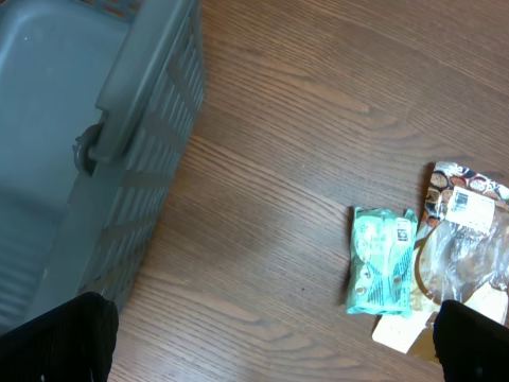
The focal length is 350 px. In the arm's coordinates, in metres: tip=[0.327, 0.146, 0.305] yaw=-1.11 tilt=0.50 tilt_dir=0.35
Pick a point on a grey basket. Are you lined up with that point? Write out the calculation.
Grey basket: pixel (52, 67)
Where the gripper would land: (255, 231)
Gap right in the picture ~ -0.228 m
Gap up in the picture ~ 0.182 m
Picture right, in the arm's axes = (cos(yaw), sin(yaw)) = (cos(-1.11), sin(-1.11)) = (0.445, -0.896)
Picture up, in the arm's axes = (-sin(yaw), cos(yaw)) = (0.896, 0.445)
Move = gap right * picture right + gap up * picture up = -0.228 * (0.445, -0.896) + 0.182 * (0.896, 0.445) = (0.062, 0.285) m
Goal = tip + move = (0.327, 0.146) + (0.062, 0.285) = (0.389, 0.431) m
Length of the move = sqrt(0.062**2 + 0.285**2) = 0.292 m
Lined up (within 0.02 m)? 0.292 >= 0.02, so no
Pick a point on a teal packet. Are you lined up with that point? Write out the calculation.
Teal packet: pixel (384, 231)
Where the gripper would land: (255, 231)
Gap right in the picture ~ 0.146 m
Gap up in the picture ~ 0.001 m
Picture right, in the arm's axes = (cos(yaw), sin(yaw)) = (cos(-1.11), sin(-1.11)) = (0.445, -0.896)
Picture up, in the arm's axes = (-sin(yaw), cos(yaw)) = (0.896, 0.445)
Move = gap right * picture right + gap up * picture up = 0.146 * (0.445, -0.896) + 0.001 * (0.896, 0.445) = (0.066, -0.130) m
Goal = tip + move = (0.327, 0.146) + (0.066, -0.130) = (0.393, 0.016) m
Length of the move = sqrt(0.066**2 + (-0.130)**2) = 0.146 m
Lined up (within 0.02 m)? 0.146 >= 0.02, so no
